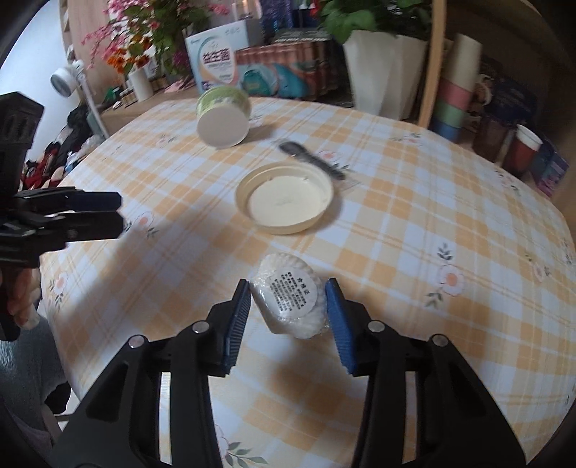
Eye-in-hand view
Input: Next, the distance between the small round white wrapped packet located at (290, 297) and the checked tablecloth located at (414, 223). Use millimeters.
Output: around 148mm
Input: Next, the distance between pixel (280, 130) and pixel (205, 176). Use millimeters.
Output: around 139mm
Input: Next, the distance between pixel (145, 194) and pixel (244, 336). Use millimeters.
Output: around 228mm
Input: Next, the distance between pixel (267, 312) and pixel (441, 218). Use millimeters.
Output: around 195mm
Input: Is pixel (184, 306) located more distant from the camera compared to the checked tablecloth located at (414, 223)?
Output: no
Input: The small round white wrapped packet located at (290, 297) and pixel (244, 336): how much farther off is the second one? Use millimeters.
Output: around 29mm
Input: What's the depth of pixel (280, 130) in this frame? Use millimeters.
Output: around 314mm
